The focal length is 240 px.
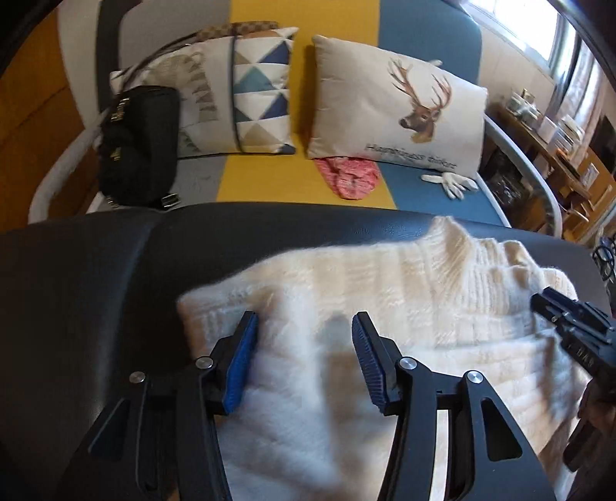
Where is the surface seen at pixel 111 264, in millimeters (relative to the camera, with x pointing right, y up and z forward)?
(-167, -7, 156)

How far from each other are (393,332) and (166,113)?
0.503 metres

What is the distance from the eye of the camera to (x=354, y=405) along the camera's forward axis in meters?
0.100

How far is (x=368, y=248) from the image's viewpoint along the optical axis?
0.486ft

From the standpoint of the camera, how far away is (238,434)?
8.4cm

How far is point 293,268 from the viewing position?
5.39 inches

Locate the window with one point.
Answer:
(512, 27)

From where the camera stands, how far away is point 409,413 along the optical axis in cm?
5.1

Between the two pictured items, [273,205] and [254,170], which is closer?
[273,205]

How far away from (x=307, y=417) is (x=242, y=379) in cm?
3.6

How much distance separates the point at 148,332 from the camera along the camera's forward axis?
0.432 ft

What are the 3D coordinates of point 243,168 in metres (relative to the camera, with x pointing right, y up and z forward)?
(-0.139, 0.202, 0.503)

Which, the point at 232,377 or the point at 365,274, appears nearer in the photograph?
the point at 232,377

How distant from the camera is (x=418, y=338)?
0.414 ft

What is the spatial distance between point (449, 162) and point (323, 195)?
0.374 m

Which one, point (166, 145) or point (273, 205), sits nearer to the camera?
point (273, 205)

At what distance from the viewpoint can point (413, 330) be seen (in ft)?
0.421

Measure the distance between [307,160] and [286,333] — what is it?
1.624ft
